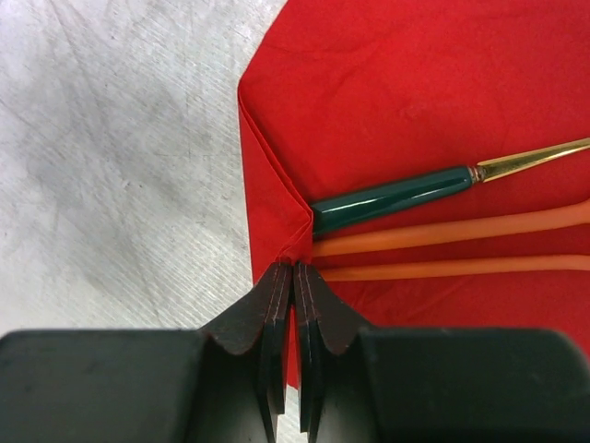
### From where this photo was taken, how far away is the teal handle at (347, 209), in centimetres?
14.8 centimetres

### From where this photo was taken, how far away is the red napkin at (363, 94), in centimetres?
14.6 centimetres

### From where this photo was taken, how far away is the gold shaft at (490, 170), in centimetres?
13.5 centimetres

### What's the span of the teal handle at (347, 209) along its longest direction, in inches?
2.5 inches

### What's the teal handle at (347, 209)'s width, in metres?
0.011 metres

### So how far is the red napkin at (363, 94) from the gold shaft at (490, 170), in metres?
0.057 metres

